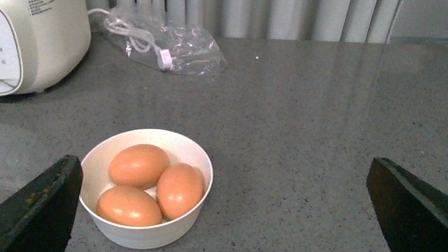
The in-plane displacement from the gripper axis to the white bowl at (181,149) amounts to 0.016 m to the left and 0.162 m down.
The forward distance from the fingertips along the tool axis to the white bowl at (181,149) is 0.201 m.
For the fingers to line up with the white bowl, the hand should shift 0.016 m to the left.
